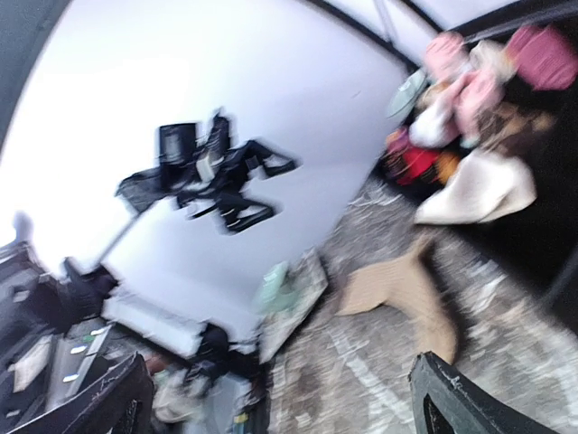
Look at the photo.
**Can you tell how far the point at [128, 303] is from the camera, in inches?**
I'd say 21.0 in.

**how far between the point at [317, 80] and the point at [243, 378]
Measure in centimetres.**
Close to 67.7 cm.

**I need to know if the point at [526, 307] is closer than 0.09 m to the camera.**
No.

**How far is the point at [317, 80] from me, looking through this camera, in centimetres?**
The depth is 68.0 cm.

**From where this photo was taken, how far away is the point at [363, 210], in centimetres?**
60.4 cm from the camera.

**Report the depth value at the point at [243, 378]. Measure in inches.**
I'd estimate 22.4 in.

